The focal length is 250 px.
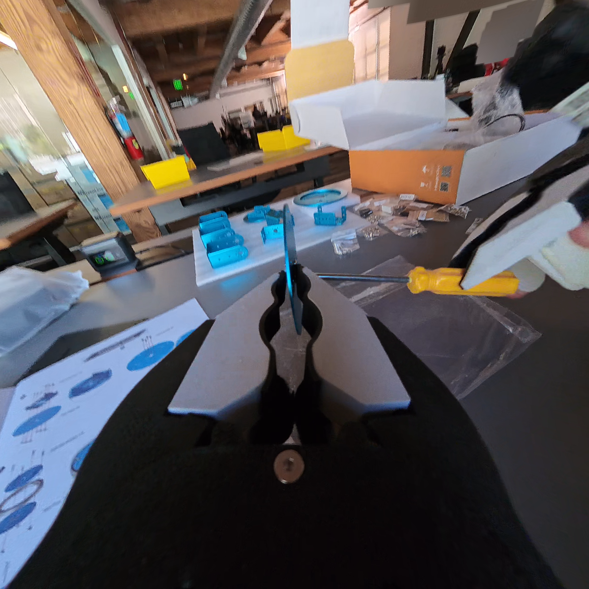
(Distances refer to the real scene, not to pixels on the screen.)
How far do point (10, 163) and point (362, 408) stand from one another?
15.695 ft

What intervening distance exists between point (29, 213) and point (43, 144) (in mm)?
2253

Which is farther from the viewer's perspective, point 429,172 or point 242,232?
point 242,232

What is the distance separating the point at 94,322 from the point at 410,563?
445 millimetres

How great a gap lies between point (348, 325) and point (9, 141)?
185.60 inches

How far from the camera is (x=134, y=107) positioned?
13.941ft

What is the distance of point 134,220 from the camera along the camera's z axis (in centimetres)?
228.3

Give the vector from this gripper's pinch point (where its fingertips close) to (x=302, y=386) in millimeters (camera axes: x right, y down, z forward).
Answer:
(6, 91, 54)

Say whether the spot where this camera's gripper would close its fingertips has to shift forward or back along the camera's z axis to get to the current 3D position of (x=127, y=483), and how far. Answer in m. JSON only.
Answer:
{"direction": "back", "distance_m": 0.102}

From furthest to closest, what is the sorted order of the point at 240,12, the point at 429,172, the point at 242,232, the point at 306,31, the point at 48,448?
1. the point at 240,12
2. the point at 306,31
3. the point at 242,232
4. the point at 429,172
5. the point at 48,448

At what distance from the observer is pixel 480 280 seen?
0.15 meters

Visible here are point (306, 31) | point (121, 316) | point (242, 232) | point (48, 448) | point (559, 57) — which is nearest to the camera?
point (559, 57)

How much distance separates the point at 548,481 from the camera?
13.4 centimetres

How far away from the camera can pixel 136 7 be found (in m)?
4.73

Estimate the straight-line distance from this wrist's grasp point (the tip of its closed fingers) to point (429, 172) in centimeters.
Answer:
41.8

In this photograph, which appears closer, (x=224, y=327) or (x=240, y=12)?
(x=224, y=327)

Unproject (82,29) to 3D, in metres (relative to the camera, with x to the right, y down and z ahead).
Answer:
(-2.513, -3.143, 2.932)

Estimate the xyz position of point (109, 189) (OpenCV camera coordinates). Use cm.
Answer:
(-158.1, -89.7, 211.7)

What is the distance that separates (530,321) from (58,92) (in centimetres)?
280.8

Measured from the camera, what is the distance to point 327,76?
1.13 metres

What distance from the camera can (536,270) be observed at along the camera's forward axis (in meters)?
0.18

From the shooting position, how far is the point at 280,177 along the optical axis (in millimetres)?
1274

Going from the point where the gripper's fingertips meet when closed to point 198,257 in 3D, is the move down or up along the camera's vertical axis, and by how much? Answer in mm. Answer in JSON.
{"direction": "up", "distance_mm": 55}

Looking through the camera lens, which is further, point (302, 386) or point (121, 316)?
point (121, 316)

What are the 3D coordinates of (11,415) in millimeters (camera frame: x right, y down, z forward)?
(-278, 119, 243)

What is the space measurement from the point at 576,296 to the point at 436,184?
28.1cm

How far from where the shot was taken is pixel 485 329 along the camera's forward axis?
0.22 metres
